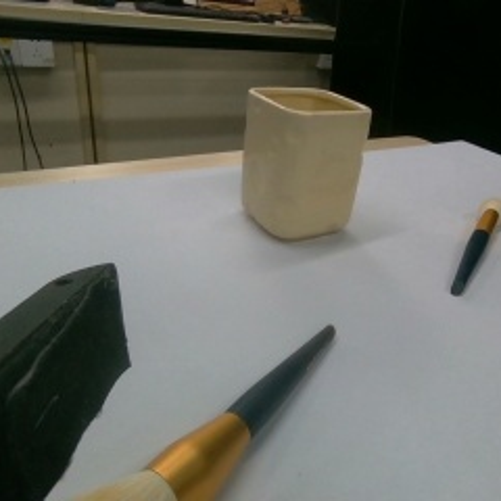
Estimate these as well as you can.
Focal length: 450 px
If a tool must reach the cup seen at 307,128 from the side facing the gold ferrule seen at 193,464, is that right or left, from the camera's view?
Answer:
Left
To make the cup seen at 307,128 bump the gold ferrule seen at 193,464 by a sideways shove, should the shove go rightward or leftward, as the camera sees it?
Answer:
Leftward
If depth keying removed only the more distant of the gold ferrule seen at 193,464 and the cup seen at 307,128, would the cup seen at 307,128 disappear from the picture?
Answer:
Yes
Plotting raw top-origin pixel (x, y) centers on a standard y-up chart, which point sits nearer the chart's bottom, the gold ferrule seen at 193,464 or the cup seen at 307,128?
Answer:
The cup
